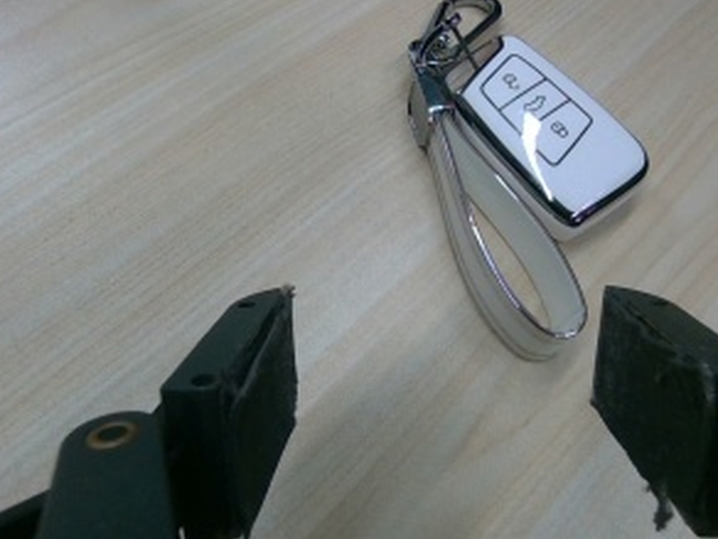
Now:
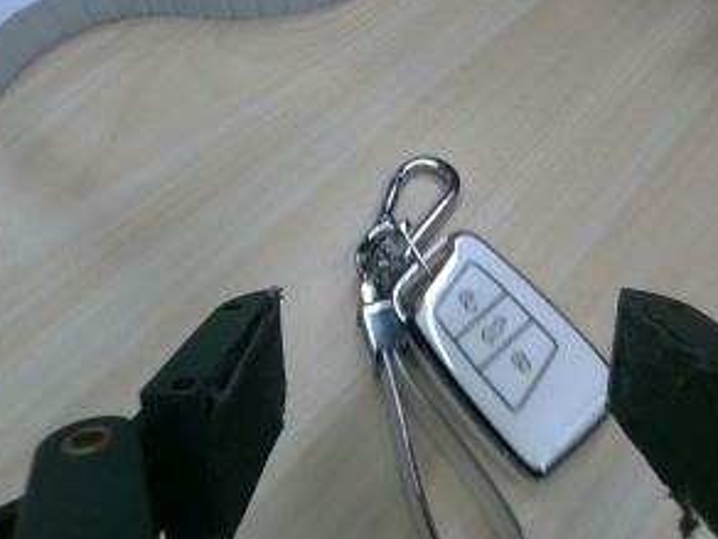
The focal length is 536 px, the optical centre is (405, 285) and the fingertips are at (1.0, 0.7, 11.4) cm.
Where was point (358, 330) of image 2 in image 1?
[408, 118]
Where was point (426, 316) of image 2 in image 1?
[473, 91]
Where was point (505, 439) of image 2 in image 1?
[542, 190]
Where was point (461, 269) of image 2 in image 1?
[505, 58]
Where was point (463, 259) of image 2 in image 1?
[507, 52]
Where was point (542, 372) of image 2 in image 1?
[579, 138]
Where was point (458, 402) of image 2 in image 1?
[499, 157]
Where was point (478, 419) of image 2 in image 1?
[517, 173]
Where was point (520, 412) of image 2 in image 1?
[558, 165]
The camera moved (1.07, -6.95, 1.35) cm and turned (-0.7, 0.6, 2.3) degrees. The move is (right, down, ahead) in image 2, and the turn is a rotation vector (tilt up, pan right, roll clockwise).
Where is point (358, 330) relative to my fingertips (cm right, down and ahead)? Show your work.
Match in image 1: (408, 118)
Lens distortion: small
With the camera's turn undone = (408, 118) rotated by (0.7, -0.6, -2.3) degrees = (396, 111)
Disparity in y = 111 - 330 = -219 px
Pixels from centre = 111 - 285 = -174 px
Depth = (focal length * move down - pixels from centre * move ahead) / disparity = (536 * (-6.95) - (-174) * 1.35) / (-219) = (-3725.2 - (-234.9)) / (-219) = -3490.3 / (-219) = 15.9 cm
Right of the camera = (x - centre x) * depth / focal length = (358 - 405) * 15.9 / 536 = -1.4 cm
Down from the camera = (y - centre y) * depth / focal length = (330 - 285) * 15.9 / 536 = 1.3 cm
Offset = (right, down, depth) - fingertips = (-1.4, 1.3, 15.9) - (1.0, 0.7, 11.4) = (-2.4, 0.6, 4.5) cm
Would the fingertips close on that exact spot? no
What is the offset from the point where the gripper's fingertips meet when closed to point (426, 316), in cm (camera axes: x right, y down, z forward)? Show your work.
Match in image 1: (473, 91)
Lens distortion: small
With the camera's turn undone = (473, 91) rotated by (0.7, -0.6, -2.3) degrees = (460, 81)
Disparity in y = 81 - 316 = -235 px
Pixels from centre = 81 - 285 = -204 px
Depth = (focal length * move down - pixels from centre * move ahead) / disparity = (536 * (-6.95) - (-204) * 1.35) / (-235) = (-3725.2 - (-275.4)) / (-235) = -3449.8 / (-235) = 14.7 cm
Right of the camera = (x - centre x) * depth / focal length = (426 - 405) * 14.7 / 536 = 0.6 cm
Down from the camera = (y - centre y) * depth / focal length = (316 - 285) * 14.7 / 536 = 0.9 cm
Offset = (right, down, depth) - fingertips = (0.6, 0.9, 14.7) - (1.0, 0.7, 11.4) = (-0.4, 0.2, 3.3) cm
Would the fingertips close on that exact spot? no
